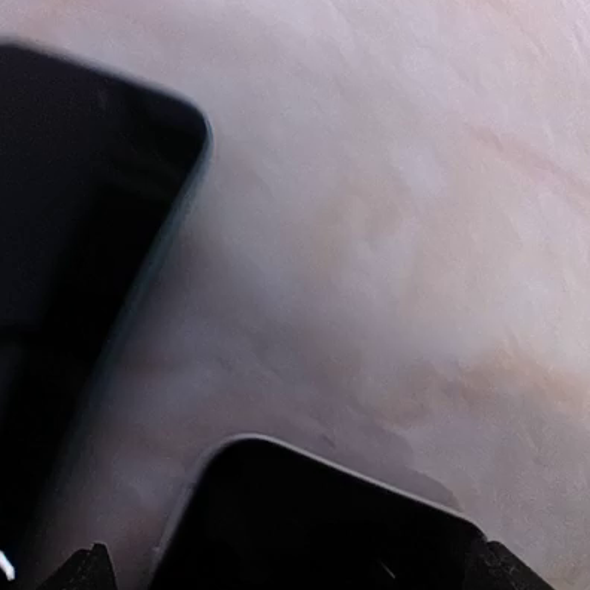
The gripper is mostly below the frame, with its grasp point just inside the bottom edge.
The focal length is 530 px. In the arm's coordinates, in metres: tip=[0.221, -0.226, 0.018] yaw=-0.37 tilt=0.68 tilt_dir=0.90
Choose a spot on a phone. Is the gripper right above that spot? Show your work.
Phone: pixel (298, 565)
Going straight down, the gripper lands at: (275, 561)
Offset right in the picture ≈ 0.006 m
Offset up in the picture ≈ -0.001 m
Picture right, in the arm's axes = (cos(yaw), sin(yaw)) = (cos(-0.37), sin(-0.37)) = (0.932, -0.362)
Picture up, in the arm's axes = (-sin(yaw), cos(yaw)) = (0.362, 0.932)
Move = offset right × picture right + offset up × picture up = 0.006 × (0.932, -0.362) + (-0.001) × (0.362, 0.932) = (0.005, -0.003) m
New position = tip + move = (0.221, -0.226) + (0.005, -0.003) = (0.226, -0.229) m
Distance to move = √(0.005² + (-0.003)²) = 0.006 m
Lined up (within 0.02 m)? 0.006 < 0.02, so yes
